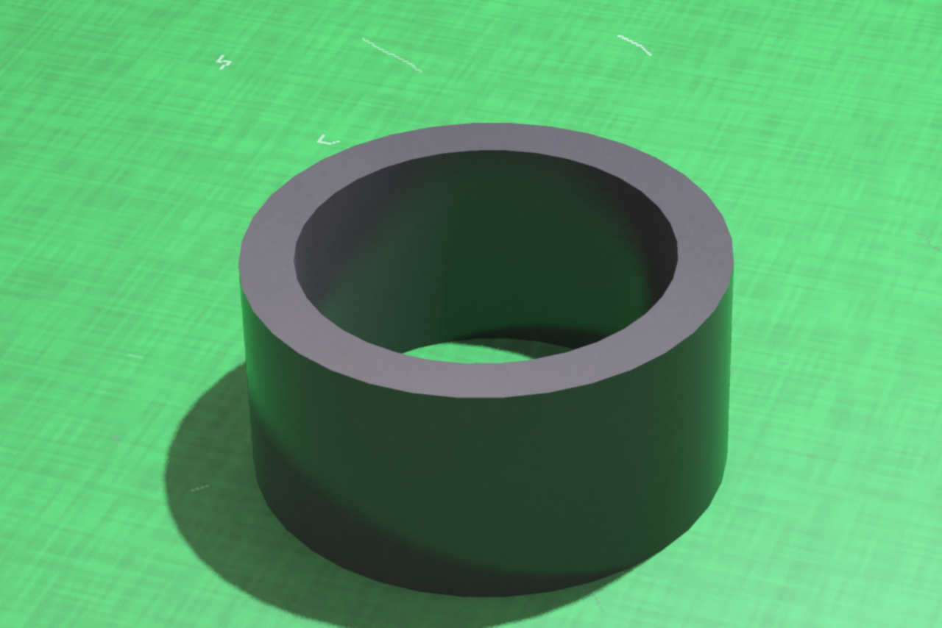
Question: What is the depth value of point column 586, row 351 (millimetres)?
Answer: Approximately 585 mm

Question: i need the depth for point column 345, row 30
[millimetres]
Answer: Approximately 785 mm

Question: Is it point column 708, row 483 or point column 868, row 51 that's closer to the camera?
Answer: Point column 708, row 483

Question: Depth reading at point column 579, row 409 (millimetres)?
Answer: Approximately 579 mm

